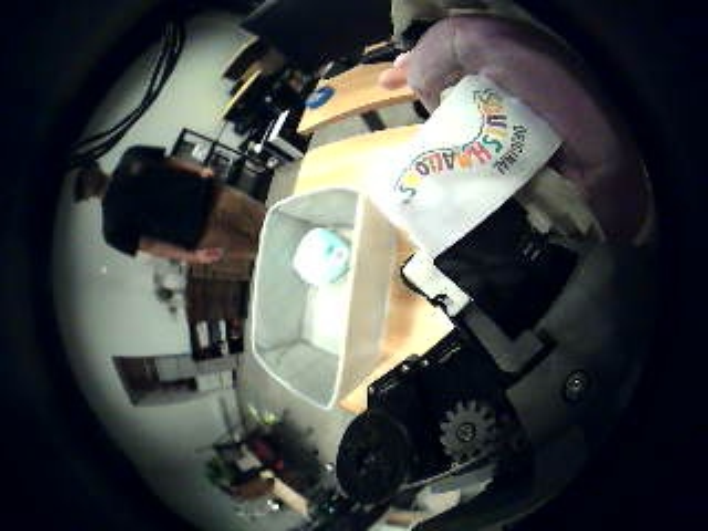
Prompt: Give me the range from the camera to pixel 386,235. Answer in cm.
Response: Approx. 29.1 cm

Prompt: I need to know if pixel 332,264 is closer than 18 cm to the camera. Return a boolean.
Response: False

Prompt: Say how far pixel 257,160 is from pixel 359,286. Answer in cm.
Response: Approx. 257.5 cm

